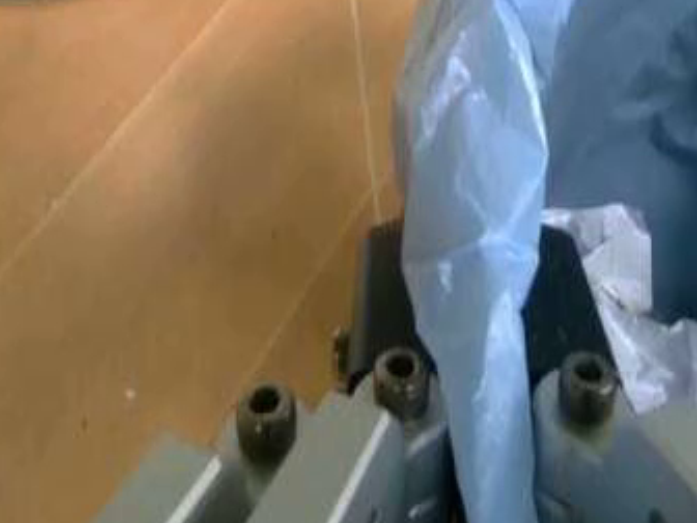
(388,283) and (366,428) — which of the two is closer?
(366,428)

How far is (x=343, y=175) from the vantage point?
455mm

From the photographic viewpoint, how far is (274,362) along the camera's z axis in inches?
16.52

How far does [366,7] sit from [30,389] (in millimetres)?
290

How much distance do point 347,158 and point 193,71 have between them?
114 mm

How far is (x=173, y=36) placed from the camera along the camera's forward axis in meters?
0.470

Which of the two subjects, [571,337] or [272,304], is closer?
[571,337]

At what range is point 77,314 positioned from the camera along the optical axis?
41.6 cm

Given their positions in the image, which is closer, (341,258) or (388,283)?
(388,283)

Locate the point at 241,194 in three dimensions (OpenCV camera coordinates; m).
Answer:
(-0.069, -0.034, 0.446)

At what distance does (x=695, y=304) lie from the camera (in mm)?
253

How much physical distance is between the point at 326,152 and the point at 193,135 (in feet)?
0.289

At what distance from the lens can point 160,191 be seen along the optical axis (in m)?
0.440

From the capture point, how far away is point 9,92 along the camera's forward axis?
44.7 cm

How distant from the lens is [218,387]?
414 mm

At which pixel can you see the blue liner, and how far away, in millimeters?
(471, 310), 88 millimeters

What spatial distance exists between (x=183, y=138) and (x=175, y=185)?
2.6cm

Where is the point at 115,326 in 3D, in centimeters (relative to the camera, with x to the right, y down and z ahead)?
(-13.8, 2.8, 41.7)
